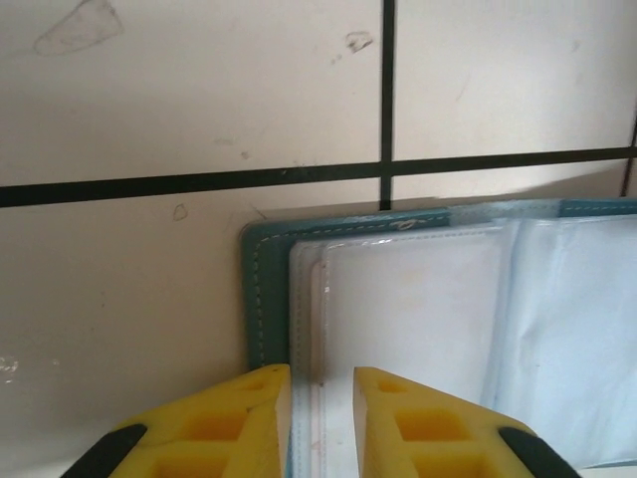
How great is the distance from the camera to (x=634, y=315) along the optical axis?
136 mm

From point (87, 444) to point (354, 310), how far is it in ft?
0.23

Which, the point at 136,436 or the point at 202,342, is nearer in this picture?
the point at 136,436

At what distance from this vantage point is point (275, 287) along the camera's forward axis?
3.70 inches

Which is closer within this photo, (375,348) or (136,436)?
(136,436)

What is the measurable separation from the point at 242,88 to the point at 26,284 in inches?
2.34

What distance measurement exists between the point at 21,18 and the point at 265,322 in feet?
0.25

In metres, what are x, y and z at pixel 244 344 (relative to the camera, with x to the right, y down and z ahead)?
(-0.018, 0.026, 0.099)

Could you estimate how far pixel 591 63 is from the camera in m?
0.12

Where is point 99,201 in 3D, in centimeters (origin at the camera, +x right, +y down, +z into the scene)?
(-4.4, -0.8, 7.9)

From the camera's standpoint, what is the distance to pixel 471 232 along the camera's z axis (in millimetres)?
107

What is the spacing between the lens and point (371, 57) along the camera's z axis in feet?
0.31

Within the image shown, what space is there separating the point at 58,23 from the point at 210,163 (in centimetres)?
3.6

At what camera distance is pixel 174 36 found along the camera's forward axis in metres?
0.08

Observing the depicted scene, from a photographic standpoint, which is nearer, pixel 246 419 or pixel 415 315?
pixel 246 419

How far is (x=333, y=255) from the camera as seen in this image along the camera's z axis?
95 millimetres

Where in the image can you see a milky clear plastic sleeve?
(419,300)

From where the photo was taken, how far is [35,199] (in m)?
0.07
